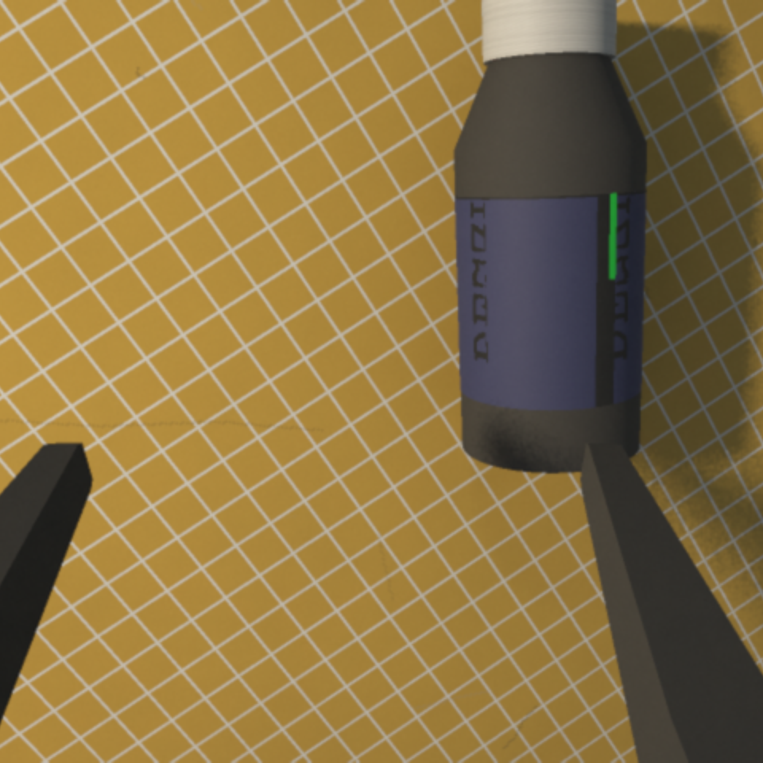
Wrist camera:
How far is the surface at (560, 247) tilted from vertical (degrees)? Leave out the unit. 77
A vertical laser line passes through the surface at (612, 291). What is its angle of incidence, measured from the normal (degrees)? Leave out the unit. 20
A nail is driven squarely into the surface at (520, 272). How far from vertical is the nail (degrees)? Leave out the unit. 35
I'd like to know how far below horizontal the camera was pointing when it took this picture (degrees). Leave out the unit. 74
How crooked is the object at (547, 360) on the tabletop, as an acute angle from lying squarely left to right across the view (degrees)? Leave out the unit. 87
